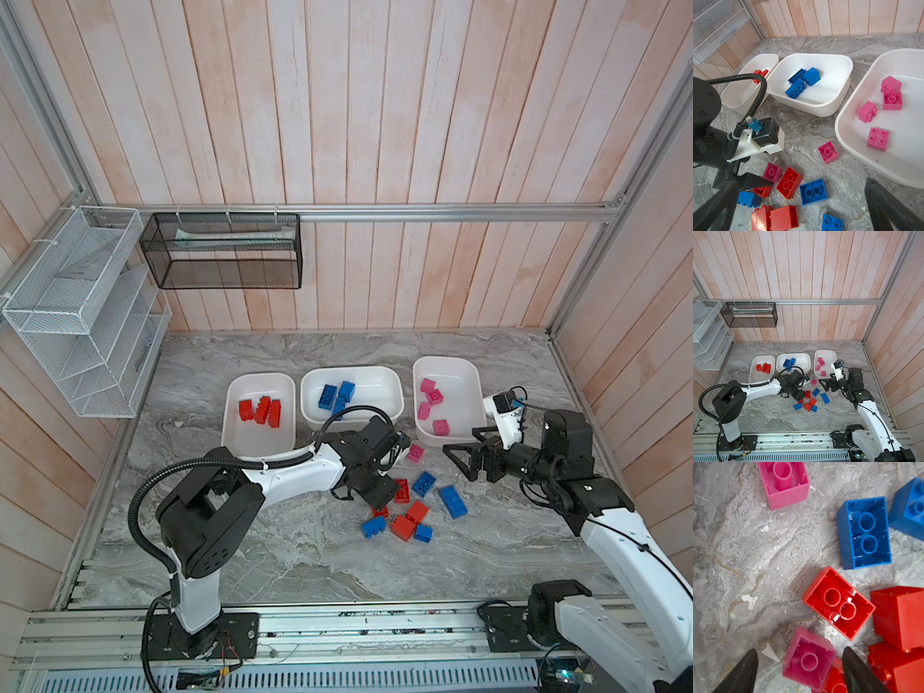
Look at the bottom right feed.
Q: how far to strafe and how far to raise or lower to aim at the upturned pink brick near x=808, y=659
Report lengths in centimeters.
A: 0.8 cm to the right and 1.0 cm down in the tool frame.
